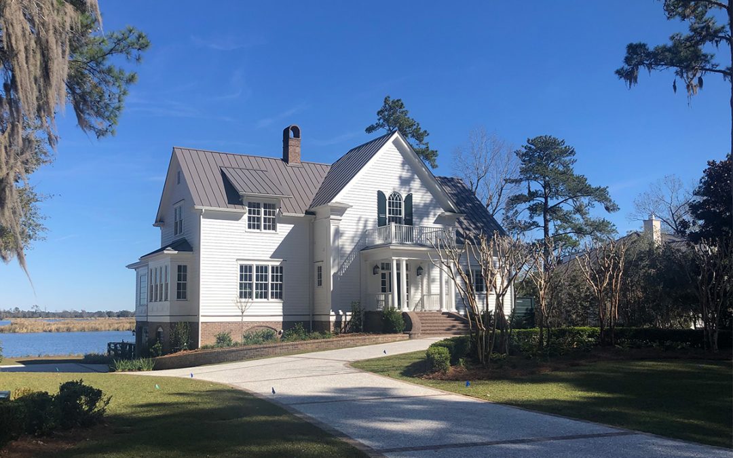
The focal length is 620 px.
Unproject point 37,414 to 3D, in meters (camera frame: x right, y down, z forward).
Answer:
(-4.58, 2.59, 8.67)

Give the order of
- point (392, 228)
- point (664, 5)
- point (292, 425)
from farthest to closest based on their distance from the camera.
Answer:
1. point (392, 228)
2. point (664, 5)
3. point (292, 425)

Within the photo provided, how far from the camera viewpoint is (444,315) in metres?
29.0

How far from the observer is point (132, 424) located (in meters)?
9.82

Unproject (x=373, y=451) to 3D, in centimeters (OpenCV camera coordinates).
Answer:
(9, 289, 808)

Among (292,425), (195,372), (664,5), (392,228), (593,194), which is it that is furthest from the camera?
(593,194)

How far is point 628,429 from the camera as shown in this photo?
383 inches

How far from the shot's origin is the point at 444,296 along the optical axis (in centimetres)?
2998

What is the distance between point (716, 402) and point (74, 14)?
14016mm

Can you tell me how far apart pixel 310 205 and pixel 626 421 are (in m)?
21.8

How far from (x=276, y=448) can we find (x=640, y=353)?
13731 millimetres

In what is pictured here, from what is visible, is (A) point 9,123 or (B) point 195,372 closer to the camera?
(A) point 9,123

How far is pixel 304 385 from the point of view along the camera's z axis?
14469 mm

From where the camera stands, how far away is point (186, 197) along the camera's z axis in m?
29.4

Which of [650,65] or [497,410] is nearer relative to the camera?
[497,410]

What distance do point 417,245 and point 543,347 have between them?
11809 mm

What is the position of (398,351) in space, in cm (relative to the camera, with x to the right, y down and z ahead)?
(108, 413, 2092)

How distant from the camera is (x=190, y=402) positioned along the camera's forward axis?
11.9 meters

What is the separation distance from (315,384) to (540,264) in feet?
27.3

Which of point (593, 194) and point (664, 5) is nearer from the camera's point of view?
point (664, 5)

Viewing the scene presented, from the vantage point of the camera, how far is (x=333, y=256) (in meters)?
28.8

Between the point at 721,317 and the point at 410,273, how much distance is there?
13.7 m

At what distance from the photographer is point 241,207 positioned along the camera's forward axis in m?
28.2
